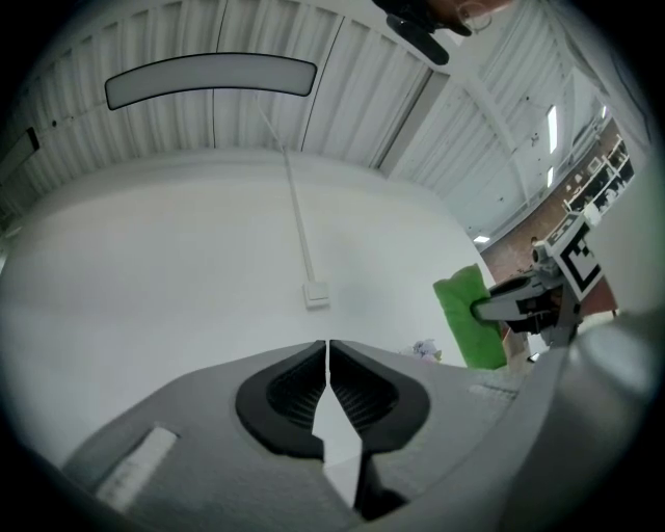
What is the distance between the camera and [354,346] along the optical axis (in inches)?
3.72

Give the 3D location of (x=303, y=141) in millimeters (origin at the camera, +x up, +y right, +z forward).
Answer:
(1055, -222, 1140)

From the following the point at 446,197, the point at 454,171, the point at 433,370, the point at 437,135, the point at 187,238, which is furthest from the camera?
the point at 446,197

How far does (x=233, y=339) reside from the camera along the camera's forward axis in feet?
1.354

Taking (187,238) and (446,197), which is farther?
(446,197)

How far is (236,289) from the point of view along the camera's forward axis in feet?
1.624

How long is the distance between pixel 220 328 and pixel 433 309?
3.134 feet

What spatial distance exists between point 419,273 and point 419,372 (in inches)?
35.83

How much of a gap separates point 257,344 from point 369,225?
0.821 meters

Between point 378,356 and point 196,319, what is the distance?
0.568 metres

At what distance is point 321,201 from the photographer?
891 mm

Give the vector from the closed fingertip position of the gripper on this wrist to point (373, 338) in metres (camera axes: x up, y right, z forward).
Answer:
(-0.231, 0.160, 0.446)

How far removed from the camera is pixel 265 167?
920 mm

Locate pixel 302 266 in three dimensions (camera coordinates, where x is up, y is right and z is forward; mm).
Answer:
(-10, -109, 627)

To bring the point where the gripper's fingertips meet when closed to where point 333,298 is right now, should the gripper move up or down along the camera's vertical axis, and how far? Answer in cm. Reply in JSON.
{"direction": "down", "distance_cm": 8.0}

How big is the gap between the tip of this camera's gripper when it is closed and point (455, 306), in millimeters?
185

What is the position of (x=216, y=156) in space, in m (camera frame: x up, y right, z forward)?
(0.782, -0.818, 0.854)

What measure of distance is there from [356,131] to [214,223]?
4.532 feet

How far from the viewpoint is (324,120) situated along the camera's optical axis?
1.012m

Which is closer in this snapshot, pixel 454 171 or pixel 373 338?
pixel 373 338

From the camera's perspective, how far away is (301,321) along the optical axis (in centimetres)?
51.3

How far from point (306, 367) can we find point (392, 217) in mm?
1154

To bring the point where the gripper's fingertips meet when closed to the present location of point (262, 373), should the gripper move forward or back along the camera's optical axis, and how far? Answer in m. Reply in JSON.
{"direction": "back", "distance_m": 0.048}

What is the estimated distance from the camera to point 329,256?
69.3cm

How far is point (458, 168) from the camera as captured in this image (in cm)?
168.1

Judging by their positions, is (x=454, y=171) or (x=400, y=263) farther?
(x=454, y=171)

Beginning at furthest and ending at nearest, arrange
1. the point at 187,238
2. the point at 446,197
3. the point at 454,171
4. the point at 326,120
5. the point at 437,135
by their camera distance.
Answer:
the point at 446,197 > the point at 454,171 > the point at 437,135 > the point at 326,120 > the point at 187,238
